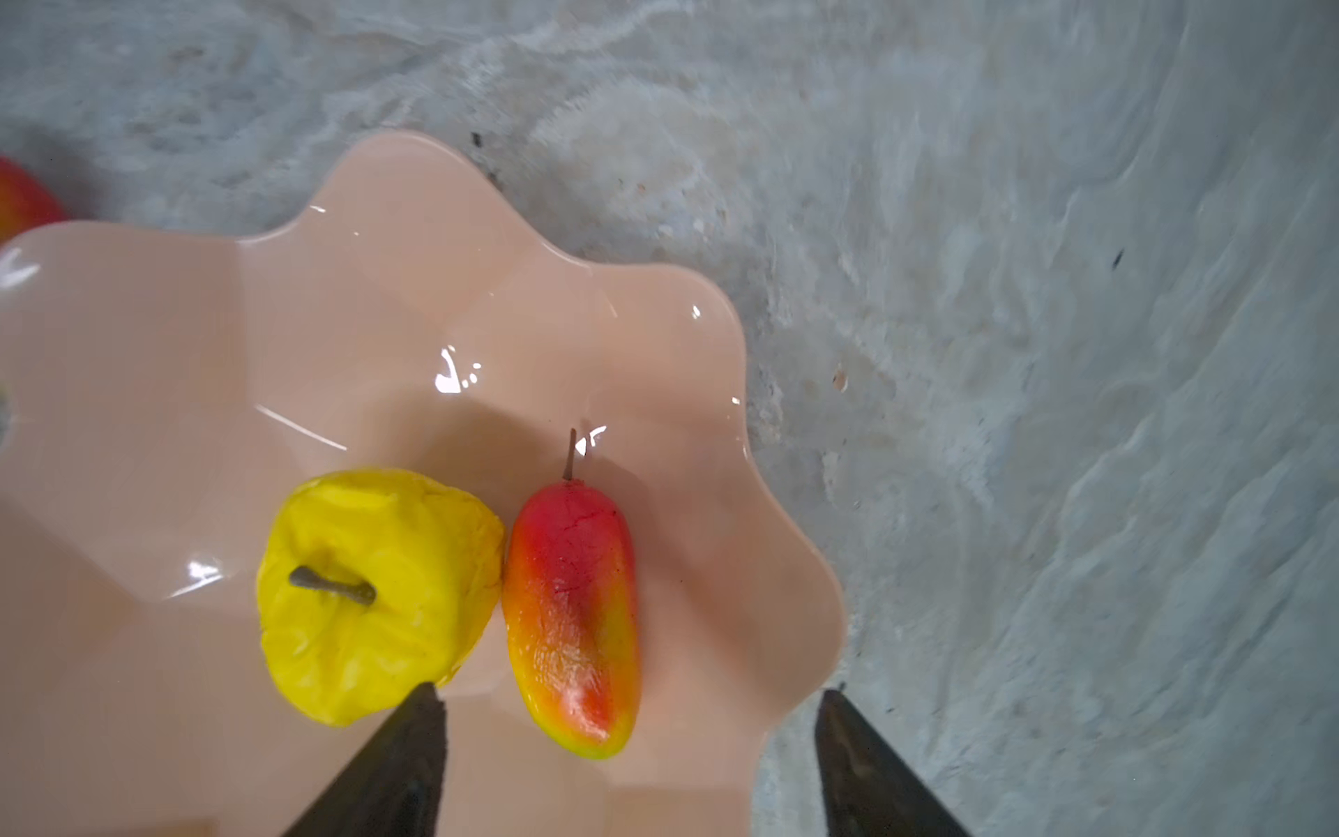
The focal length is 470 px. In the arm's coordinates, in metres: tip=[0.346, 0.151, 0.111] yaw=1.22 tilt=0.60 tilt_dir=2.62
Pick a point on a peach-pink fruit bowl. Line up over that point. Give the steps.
Peach-pink fruit bowl: at (363, 304)
Where the gripper would land: (626, 624)
Error right in the picture ≈ -0.092 m
Error up in the picture ≈ 0.101 m
Picture right, in the arm's axes = (cos(yaw), sin(yaw)) = (cos(1.22), sin(1.22)) = (0.344, 0.939)
Picture up, in the arm's axes = (-sin(yaw), cos(yaw)) = (-0.939, 0.344)
Move = error right × picture right + error up × picture up = -0.092 × (0.344, 0.939) + 0.101 × (-0.939, 0.344) = (-0.126, -0.052) m
Target = tip + move = (0.346, 0.151) + (-0.126, -0.052) = (0.220, 0.099) m
Distance to move = √((-0.126)² + (-0.052)²) = 0.136 m
Lined up already (within 0.02 m)? 0.136 ≥ 0.02, so no
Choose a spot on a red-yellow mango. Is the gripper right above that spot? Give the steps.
Red-yellow mango: at (572, 616)
Where the gripper would land: (626, 624)
Error right in the picture ≈ -0.018 m
Error up in the picture ≈ 0.004 m
Picture right, in the arm's axes = (cos(yaw), sin(yaw)) = (cos(1.22), sin(1.22)) = (0.344, 0.939)
Picture up, in the arm's axes = (-sin(yaw), cos(yaw)) = (-0.939, 0.344)
Move = error right × picture right + error up × picture up = -0.018 × (0.344, 0.939) + 0.004 × (-0.939, 0.344) = (-0.010, -0.016) m
Target = tip + move = (0.346, 0.151) + (-0.010, -0.016) = (0.336, 0.135) m
Distance to move = √((-0.010)² + (-0.016)²) = 0.019 m
Lined up (within 0.02 m)? 0.019 < 0.02, so yes
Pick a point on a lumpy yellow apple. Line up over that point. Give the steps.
Lumpy yellow apple: at (377, 593)
Where the gripper would land: (626, 624)
Error right in the picture ≈ -0.070 m
Error up in the picture ≈ 0.014 m
Picture right, in the arm's axes = (cos(yaw), sin(yaw)) = (cos(1.22), sin(1.22)) = (0.344, 0.939)
Picture up, in the arm's axes = (-sin(yaw), cos(yaw)) = (-0.939, 0.344)
Move = error right × picture right + error up × picture up = -0.070 × (0.344, 0.939) + 0.014 × (-0.939, 0.344) = (-0.037, -0.061) m
Target = tip + move = (0.346, 0.151) + (-0.037, -0.061) = (0.309, 0.090) m
Distance to move = √((-0.037)² + (-0.061)²) = 0.071 m
Lined up already (within 0.02 m)? 0.071 ≥ 0.02, so no
